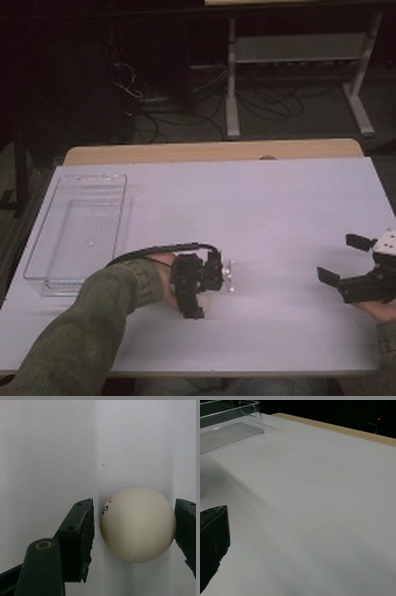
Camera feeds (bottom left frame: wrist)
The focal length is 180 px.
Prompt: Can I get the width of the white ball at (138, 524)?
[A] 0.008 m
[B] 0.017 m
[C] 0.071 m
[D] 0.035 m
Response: [D] 0.035 m

